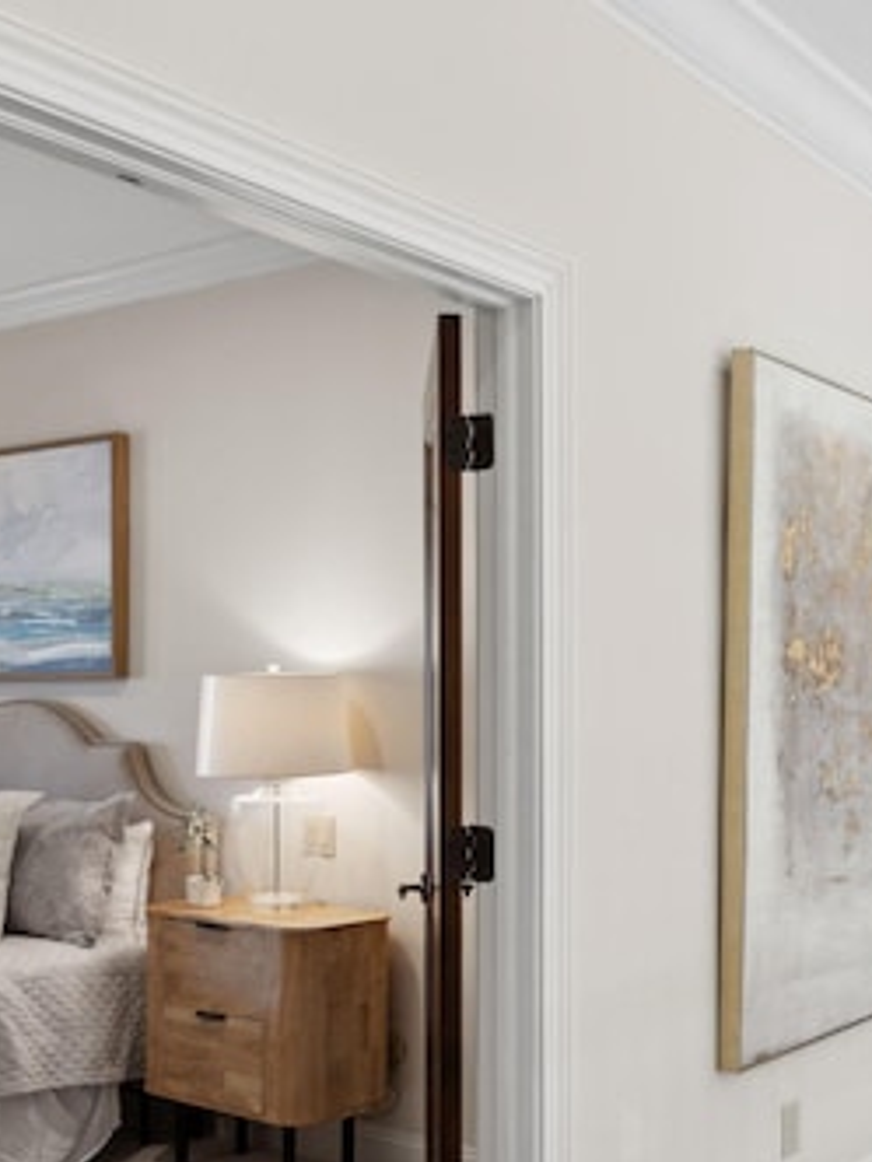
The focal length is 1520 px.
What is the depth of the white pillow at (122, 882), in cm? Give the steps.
Endpoints: (141, 821), (121, 945)
True size ≈ 38.4 cm
Size in pixels = √((141 − 121)² + (945 − 821)²) = 126 px
Distance = focal length × true size ÷ size in pixels = 1520 × 38.4 ÷ 126 = 463.2 cm
